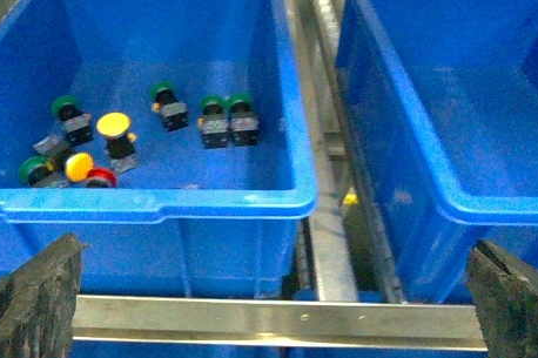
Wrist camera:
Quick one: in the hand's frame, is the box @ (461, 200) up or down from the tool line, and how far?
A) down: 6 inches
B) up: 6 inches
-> A)
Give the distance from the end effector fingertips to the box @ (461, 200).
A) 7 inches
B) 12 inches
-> B)
